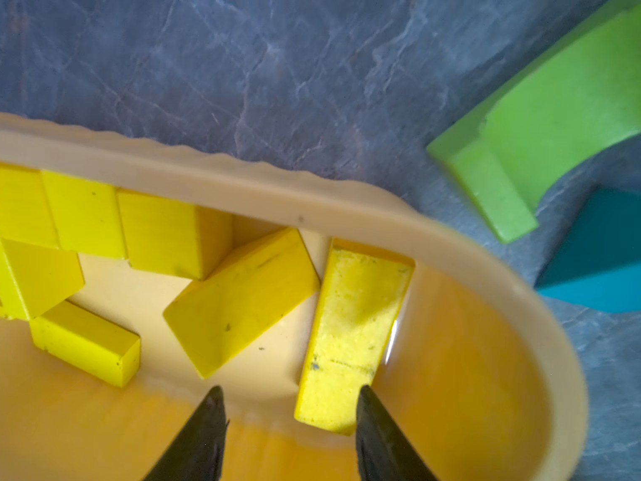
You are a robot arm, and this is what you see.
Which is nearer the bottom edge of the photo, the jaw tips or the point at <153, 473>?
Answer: the point at <153, 473>
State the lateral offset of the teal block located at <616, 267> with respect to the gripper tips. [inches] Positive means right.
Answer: 3.7
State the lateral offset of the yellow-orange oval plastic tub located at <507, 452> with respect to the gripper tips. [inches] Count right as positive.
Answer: 2.0
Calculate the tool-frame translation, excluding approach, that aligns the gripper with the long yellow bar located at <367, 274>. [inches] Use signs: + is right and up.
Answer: 1.1, 1.4
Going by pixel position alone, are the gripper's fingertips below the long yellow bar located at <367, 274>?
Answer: yes
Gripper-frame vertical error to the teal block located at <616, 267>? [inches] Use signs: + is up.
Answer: 1.8
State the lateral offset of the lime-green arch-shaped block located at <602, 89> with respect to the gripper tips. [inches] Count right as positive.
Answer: 3.2
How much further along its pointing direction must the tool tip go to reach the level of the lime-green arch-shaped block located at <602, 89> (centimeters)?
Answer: 2.0
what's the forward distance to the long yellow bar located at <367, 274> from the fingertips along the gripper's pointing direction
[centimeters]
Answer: 2.2
